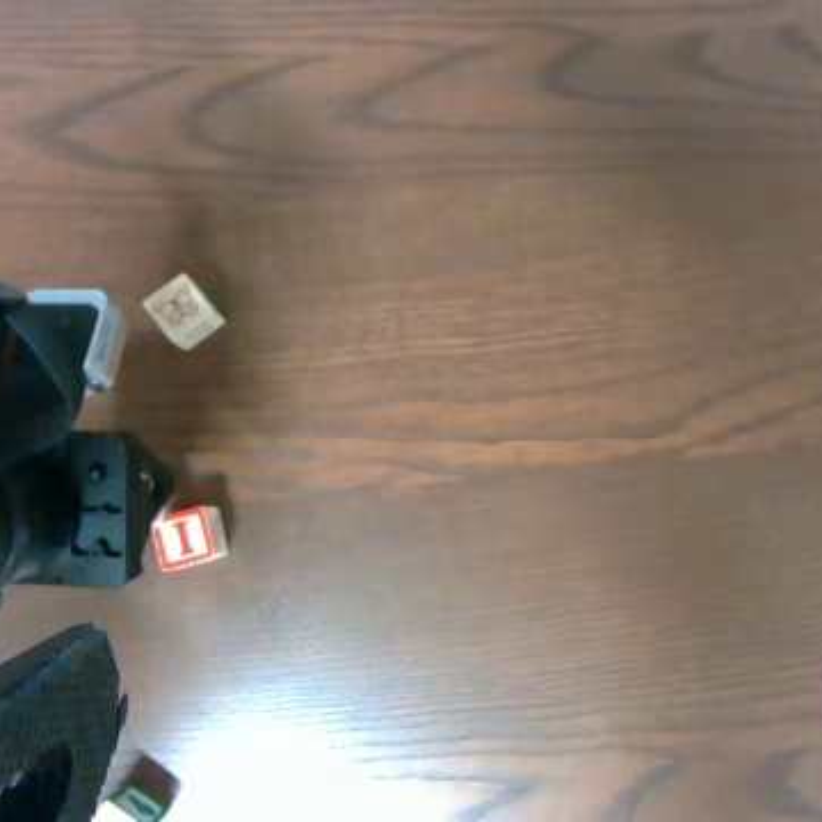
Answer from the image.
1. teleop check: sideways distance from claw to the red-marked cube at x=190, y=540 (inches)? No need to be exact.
6 to the left
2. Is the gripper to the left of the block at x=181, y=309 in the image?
nope
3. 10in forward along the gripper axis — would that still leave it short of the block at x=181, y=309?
yep
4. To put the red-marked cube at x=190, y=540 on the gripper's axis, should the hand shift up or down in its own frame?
down
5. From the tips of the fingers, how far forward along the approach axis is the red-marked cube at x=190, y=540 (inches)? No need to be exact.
11
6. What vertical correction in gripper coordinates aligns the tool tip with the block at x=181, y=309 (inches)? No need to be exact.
2 down
